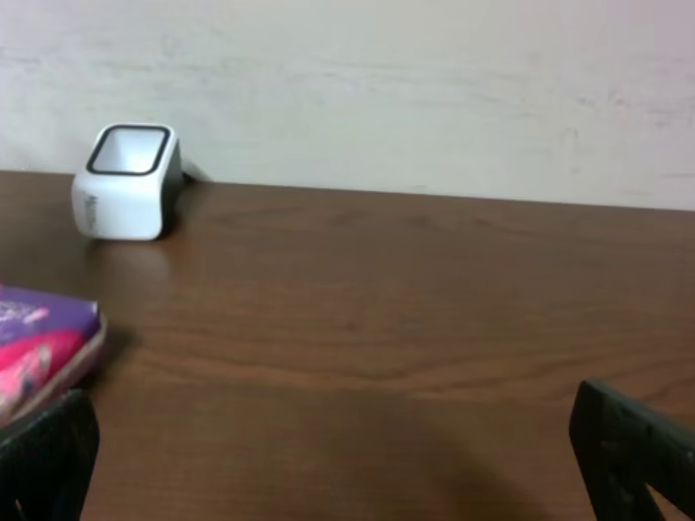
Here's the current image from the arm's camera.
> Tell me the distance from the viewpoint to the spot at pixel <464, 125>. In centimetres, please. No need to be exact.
57 cm
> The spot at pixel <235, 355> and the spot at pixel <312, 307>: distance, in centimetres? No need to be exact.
8 cm
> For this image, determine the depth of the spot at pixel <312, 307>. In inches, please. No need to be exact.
16 in
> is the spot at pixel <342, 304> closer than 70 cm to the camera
yes
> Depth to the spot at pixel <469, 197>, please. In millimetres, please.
619 mm
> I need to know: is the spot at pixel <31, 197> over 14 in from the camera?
yes
